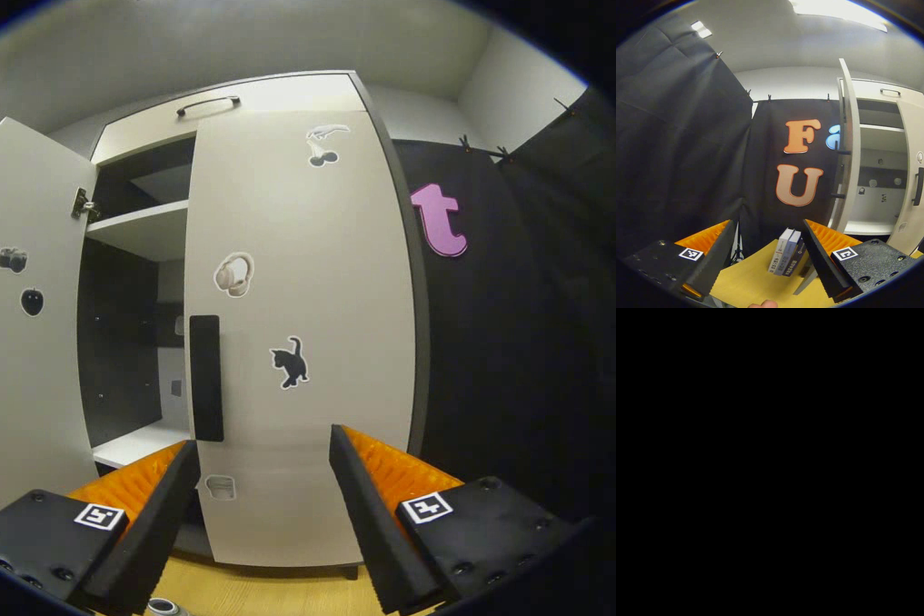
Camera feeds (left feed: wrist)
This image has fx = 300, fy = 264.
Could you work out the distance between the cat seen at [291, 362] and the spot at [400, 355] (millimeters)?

Approximately 113 mm

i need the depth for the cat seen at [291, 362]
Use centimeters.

Approximately 29 cm

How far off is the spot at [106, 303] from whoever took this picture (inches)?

Approximately 18 in

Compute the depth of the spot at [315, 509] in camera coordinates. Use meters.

Approximately 0.27 m

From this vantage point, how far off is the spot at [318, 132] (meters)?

Approximately 0.32 m

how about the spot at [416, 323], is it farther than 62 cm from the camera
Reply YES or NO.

NO

